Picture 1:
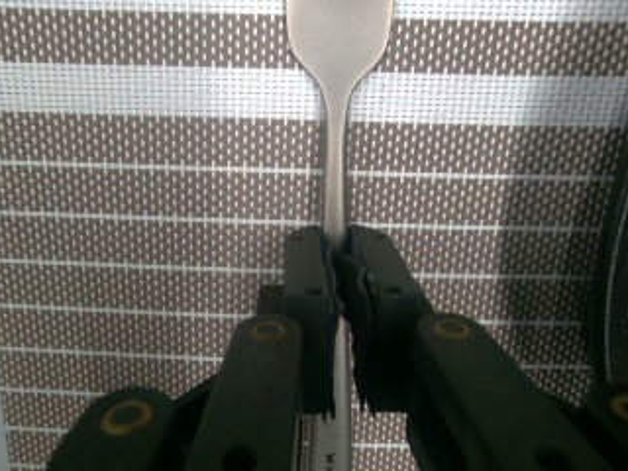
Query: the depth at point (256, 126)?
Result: 10.2 centimetres, roughly.
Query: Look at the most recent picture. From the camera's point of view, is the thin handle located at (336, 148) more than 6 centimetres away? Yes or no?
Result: Yes
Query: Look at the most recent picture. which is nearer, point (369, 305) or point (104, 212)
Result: Should be point (369, 305).
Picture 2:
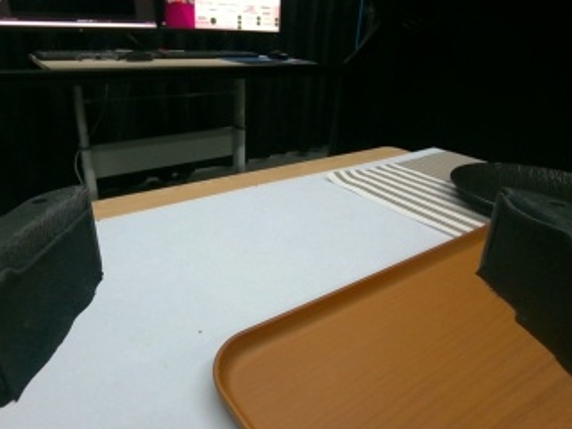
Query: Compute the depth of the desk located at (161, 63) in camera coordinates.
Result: 116.1 centimetres or so.
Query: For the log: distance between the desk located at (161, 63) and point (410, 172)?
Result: I'd say 88.9 centimetres.
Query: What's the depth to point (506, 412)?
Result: It's about 21.9 centimetres away.
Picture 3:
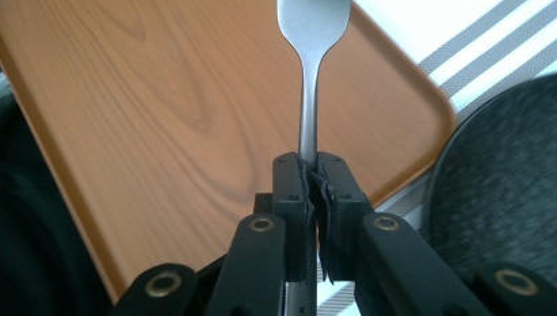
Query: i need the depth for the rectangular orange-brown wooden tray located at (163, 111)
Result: It's roughly 24.3 centimetres from the lens.
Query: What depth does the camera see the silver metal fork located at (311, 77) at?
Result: That's 8.9 centimetres.
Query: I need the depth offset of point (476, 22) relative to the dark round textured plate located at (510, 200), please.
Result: The gap is 3.7 centimetres.
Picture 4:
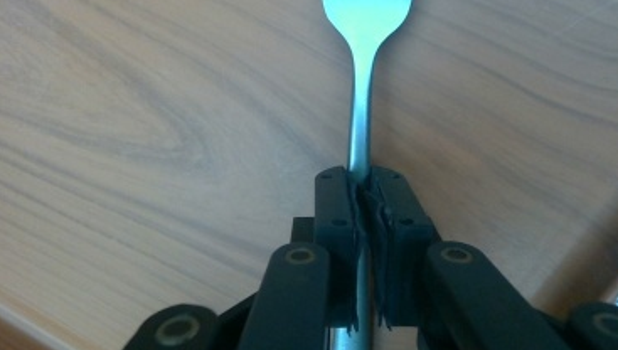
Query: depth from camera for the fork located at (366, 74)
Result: It's 8.8 centimetres away.
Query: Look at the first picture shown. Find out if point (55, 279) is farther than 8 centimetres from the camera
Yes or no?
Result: Yes
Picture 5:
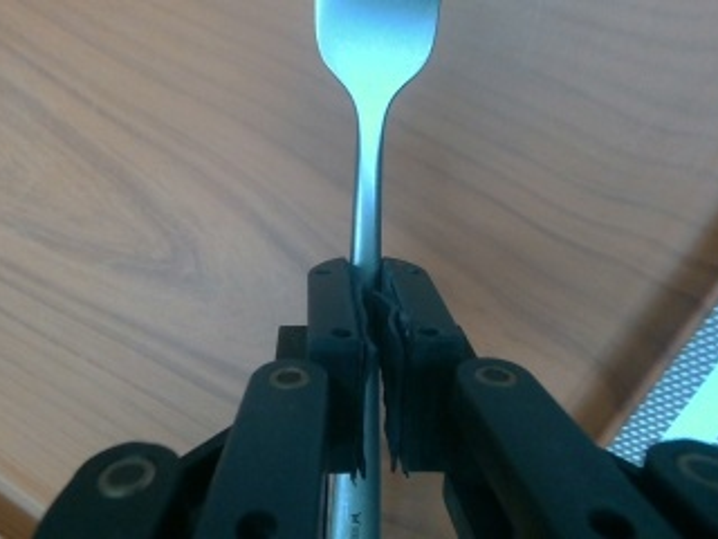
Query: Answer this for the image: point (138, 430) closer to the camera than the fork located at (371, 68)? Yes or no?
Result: No
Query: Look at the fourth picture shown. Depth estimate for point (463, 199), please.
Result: About 10.7 centimetres.
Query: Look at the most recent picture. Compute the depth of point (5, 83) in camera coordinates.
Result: 15.3 centimetres from the camera.
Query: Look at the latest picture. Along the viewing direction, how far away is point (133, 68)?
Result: 14.6 centimetres, roughly.
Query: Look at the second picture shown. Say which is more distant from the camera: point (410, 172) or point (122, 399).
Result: That's point (410, 172).
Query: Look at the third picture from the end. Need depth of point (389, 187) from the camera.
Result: Point (389, 187) sits about 20.0 centimetres away.
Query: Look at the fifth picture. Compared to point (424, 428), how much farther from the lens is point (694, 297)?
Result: Something like 5.3 centimetres.
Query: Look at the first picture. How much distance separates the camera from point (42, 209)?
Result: Somewhere near 10.5 centimetres.
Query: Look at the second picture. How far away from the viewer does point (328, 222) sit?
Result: Estimated at 43.0 centimetres.
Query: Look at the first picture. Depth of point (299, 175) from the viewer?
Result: Somewhere near 10.5 centimetres.
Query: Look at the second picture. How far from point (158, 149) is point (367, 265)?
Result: Somewhere around 153.8 centimetres.
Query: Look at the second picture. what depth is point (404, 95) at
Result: Point (404, 95) sits about 119.0 centimetres away.
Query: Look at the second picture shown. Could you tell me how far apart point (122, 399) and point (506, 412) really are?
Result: Straight line: 21.1 centimetres.
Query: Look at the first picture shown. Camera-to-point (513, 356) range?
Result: 12.0 centimetres.
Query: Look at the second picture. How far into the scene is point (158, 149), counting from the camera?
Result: Close to 170.8 centimetres.
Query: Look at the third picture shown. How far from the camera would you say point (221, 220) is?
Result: The camera is 21.7 centimetres from point (221, 220).
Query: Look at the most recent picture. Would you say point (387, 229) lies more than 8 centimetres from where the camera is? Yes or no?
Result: Yes
